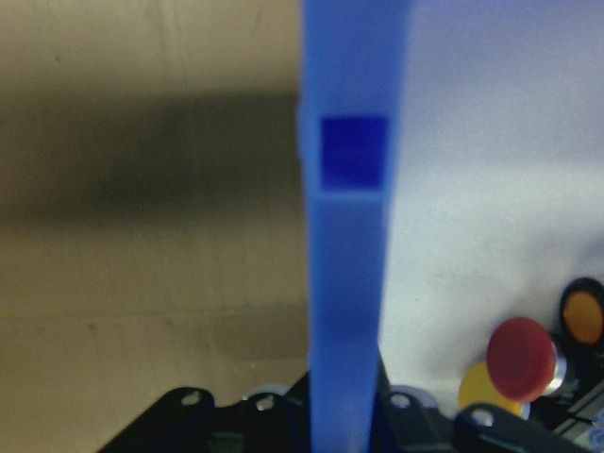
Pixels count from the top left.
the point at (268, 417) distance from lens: 11 centimetres
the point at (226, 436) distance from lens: 10 centimetres
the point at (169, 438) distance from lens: 10 centimetres
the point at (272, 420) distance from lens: 11 centimetres
